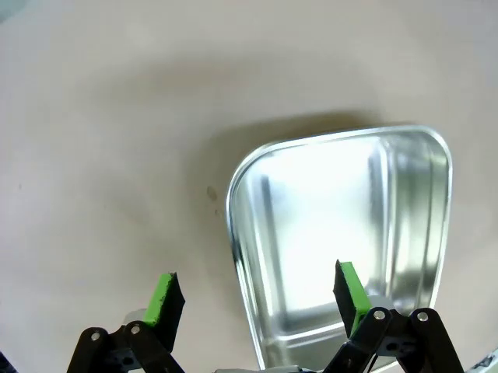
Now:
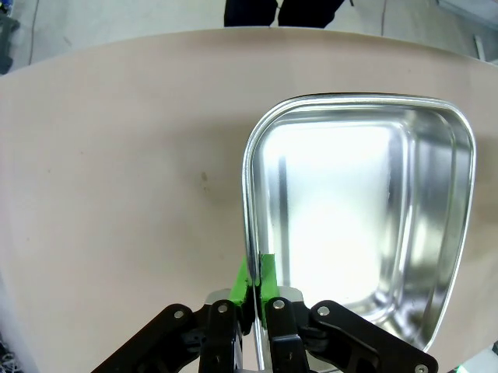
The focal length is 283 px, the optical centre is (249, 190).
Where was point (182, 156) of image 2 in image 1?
[170, 165]
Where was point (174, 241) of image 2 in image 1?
[185, 292]
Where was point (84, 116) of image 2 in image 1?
[9, 130]
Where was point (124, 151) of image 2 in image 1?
[76, 172]
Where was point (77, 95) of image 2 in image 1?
out of view
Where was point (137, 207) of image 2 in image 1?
[118, 255]
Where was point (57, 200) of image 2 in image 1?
[13, 256]
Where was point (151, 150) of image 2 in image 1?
[116, 163]
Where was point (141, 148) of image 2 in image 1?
[100, 163]
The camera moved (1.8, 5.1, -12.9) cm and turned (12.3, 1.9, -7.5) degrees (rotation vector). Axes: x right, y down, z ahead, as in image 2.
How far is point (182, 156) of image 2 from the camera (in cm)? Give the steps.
Match in image 1: (170, 165)
Lens distortion: small
Corrected for the turn = (170, 165) rotated by (-12.3, -1.9, 7.5) degrees = (160, 215)
Parallax in y = 215 - 156 = 59 px
Pixels from centre = 215 - 190 = 25 px
Depth = (focal length * move down - pixels from centre * move ahead) / parallax = (283 * 5.1 - 25 * (-12.9)) / 59 = (1443.3 - (-322.5)) / 59 = 1765.8 / 59 = 29.9 cm
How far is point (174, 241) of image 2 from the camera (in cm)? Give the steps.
Match in image 1: (185, 292)
Lens distortion: too large to triangulate
Depth ≈ 30.2 cm
